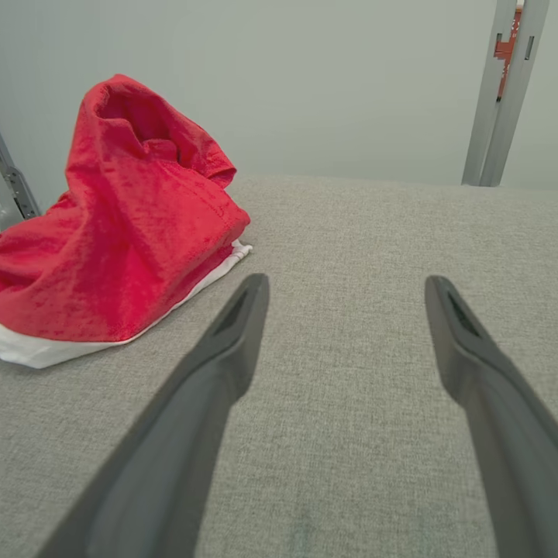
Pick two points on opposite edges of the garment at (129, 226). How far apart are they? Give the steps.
Physical size: about 20.1 cm
Edges: (31, 366), (199, 127)
Size in the image = sqrt((199 - 31)^2 + (366 - 127)^2) = 292 px
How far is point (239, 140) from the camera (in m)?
0.75
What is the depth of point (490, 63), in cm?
62.8
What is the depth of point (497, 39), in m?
0.61
